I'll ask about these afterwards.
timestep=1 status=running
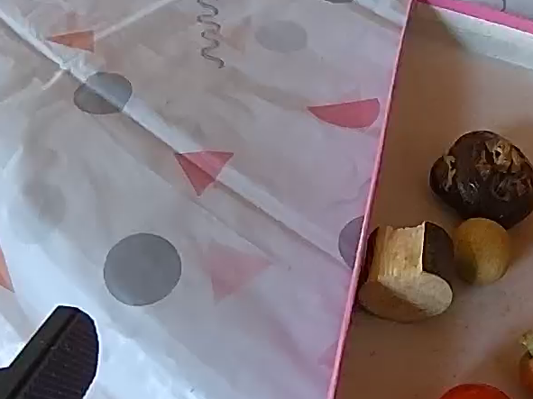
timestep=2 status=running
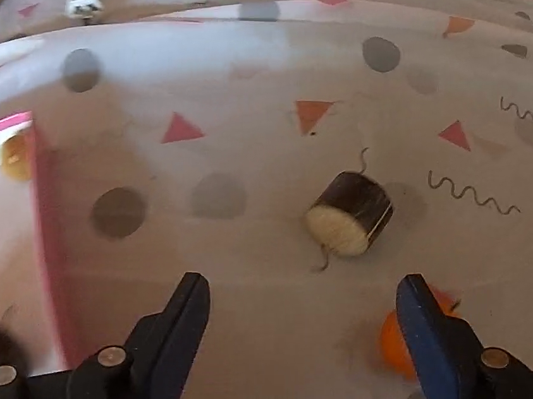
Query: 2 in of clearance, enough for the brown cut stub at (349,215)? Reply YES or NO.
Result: YES
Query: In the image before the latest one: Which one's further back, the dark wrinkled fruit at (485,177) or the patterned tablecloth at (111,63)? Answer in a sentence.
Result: When the dark wrinkled fruit at (485,177) and the patterned tablecloth at (111,63) are compared by camera distance, the farther is the patterned tablecloth.
